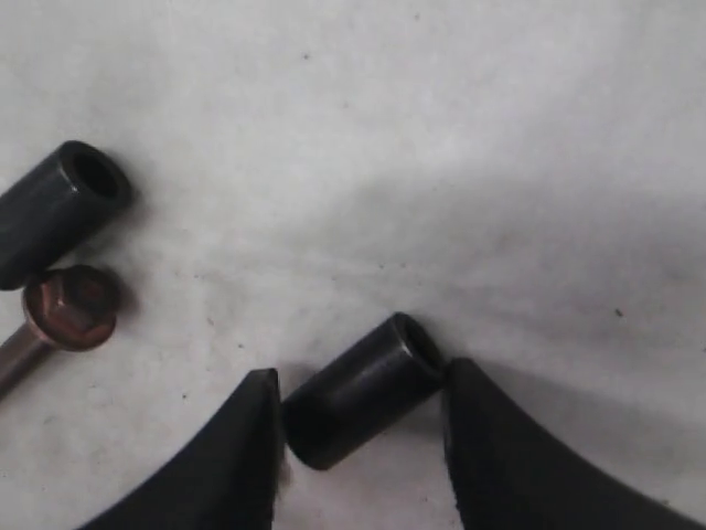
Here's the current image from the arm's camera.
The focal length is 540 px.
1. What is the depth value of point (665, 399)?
11.4 cm
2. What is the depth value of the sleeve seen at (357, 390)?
10.4 cm
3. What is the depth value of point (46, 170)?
10.8 cm
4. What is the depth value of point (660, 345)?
11.1 cm
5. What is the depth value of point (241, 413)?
9.6 cm
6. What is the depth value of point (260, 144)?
11.4 cm
